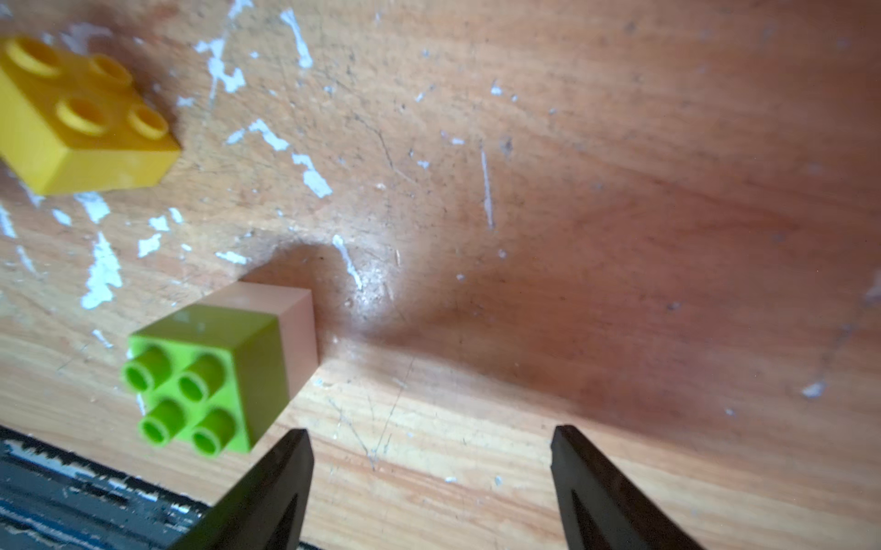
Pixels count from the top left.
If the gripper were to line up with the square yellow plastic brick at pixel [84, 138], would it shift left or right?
left

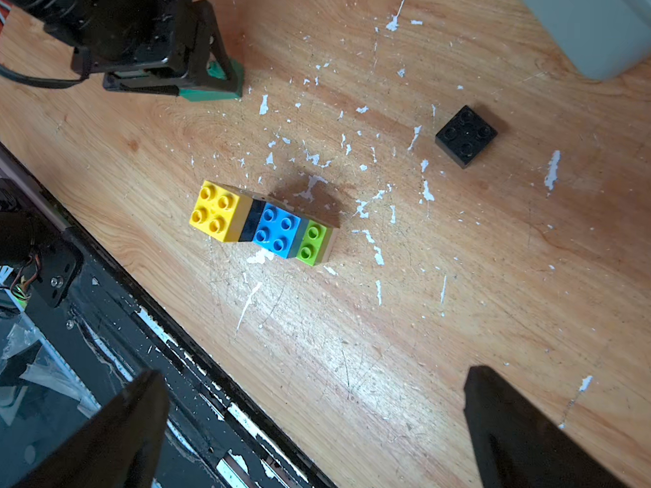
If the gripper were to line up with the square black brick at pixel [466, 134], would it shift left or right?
right

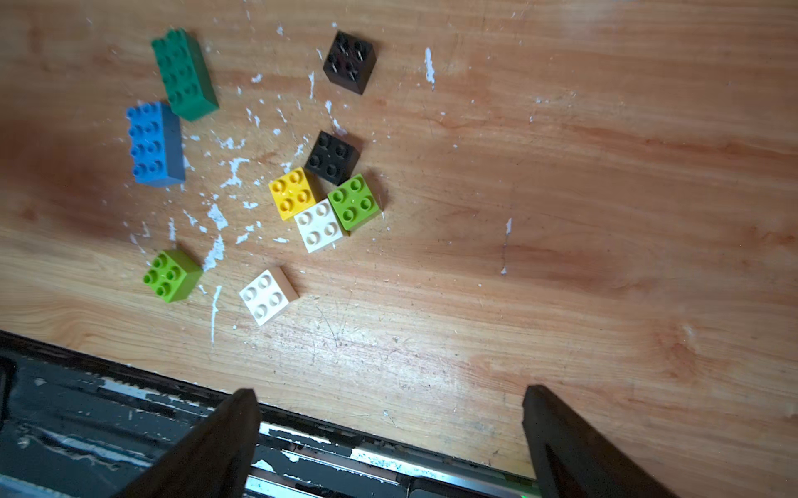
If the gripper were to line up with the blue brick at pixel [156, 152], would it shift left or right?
left

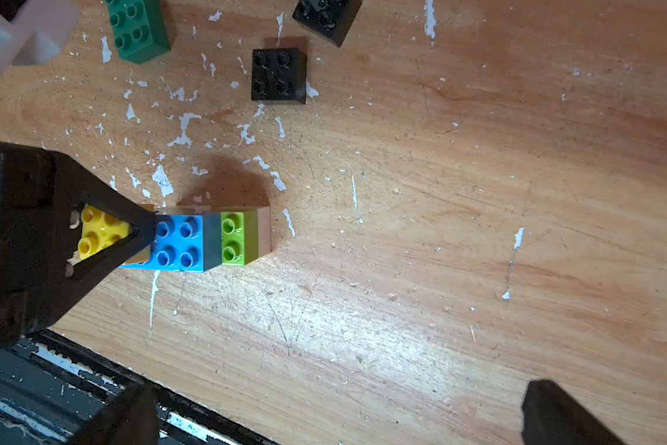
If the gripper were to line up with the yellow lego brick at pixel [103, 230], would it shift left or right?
left

